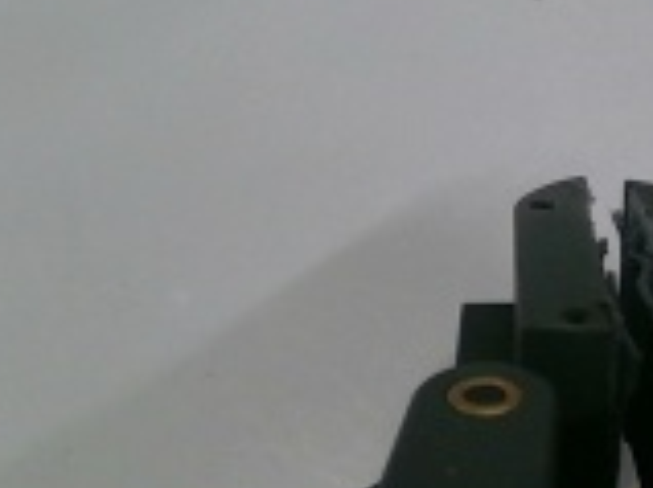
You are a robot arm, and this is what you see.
Q1. Of the two, pixel (281, 207) and pixel (560, 342), which one is farther back?
A1. Pixel (281, 207).

Q2. In terms of distance from the camera, does pixel (59, 137) exceed pixel (248, 453)? Write 1 for yes and 0 for no.
A2. 1

Q3. Range to pixel (351, 59)? (Unit: mm)
A3. 128 mm.

Q4. In this photo, does pixel (264, 321) lie less than 200 mm from the point the shot was taken from? Write 1 for yes and 0 for no.
A4. 1

Q5. How far is pixel (646, 125) from me, looking through this camera? (Unit: mm)
A5. 122 mm.

Q6. Can you estimate how far pixel (560, 342) is from pixel (59, 137)? (Unit: mm)
A6. 74 mm.

